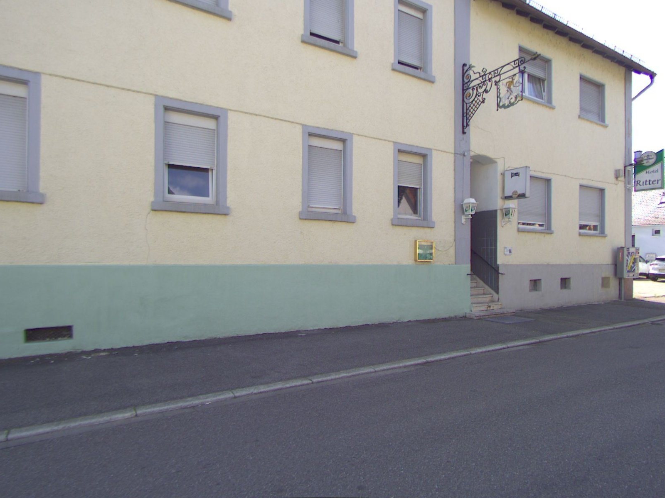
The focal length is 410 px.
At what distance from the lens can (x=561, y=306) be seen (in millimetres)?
11773

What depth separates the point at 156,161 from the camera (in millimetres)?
6632

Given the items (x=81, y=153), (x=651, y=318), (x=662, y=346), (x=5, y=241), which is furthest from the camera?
(x=651, y=318)

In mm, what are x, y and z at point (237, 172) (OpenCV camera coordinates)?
(-1698, -1327, 7331)

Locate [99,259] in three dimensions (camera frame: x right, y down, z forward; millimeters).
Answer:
(-3564, 157, 6202)

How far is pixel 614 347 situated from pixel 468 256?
16.8ft

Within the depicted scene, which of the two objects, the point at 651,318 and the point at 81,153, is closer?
the point at 81,153

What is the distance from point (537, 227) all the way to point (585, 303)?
276 centimetres

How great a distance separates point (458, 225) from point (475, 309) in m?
2.04

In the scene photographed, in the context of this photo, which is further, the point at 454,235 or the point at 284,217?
the point at 454,235

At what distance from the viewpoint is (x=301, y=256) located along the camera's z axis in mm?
8015

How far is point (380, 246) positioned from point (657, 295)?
41.0 feet

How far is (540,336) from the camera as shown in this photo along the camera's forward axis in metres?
7.91

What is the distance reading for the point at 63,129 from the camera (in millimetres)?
5953

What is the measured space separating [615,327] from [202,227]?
9.05 m

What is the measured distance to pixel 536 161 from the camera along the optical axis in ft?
40.0

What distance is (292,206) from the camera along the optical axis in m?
7.93

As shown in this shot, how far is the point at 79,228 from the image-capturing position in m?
6.07

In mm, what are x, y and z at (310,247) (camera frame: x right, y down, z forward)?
(-443, -21, 8129)

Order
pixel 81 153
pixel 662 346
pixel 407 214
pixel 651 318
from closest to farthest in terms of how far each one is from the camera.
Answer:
pixel 81 153
pixel 662 346
pixel 407 214
pixel 651 318

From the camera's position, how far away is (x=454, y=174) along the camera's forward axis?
10.3 metres

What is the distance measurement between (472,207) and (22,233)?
10349mm

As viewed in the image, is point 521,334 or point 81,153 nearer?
point 81,153
